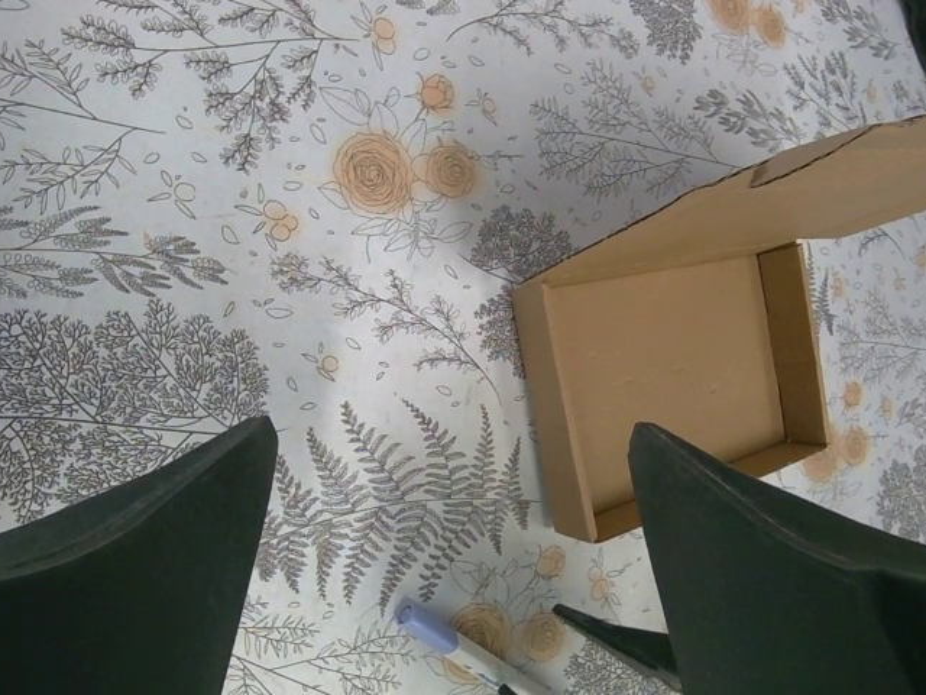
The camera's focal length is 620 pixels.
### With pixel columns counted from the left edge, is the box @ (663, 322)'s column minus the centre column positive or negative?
positive

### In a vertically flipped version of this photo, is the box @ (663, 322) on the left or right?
right

